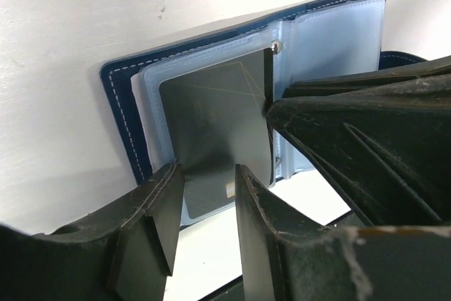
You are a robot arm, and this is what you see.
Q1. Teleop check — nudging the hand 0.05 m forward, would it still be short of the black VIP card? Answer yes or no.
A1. no

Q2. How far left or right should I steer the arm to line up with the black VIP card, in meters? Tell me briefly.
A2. Close to 0.003 m to the right.

